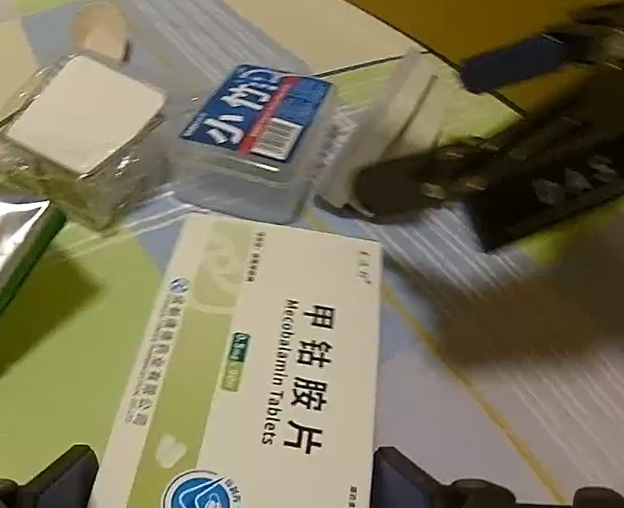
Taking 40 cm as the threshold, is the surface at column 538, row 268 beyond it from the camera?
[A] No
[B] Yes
[A]
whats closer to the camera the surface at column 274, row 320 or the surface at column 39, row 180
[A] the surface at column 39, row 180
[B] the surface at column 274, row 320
[B]
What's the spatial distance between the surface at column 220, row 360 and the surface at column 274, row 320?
2.0 cm
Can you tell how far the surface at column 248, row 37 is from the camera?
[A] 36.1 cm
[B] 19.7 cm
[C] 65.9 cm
[A]
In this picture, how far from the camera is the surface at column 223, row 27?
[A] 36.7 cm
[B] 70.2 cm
[A]
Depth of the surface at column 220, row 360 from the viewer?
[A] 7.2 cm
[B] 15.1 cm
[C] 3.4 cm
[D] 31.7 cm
[B]
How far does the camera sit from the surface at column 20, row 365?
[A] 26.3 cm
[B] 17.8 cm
[B]
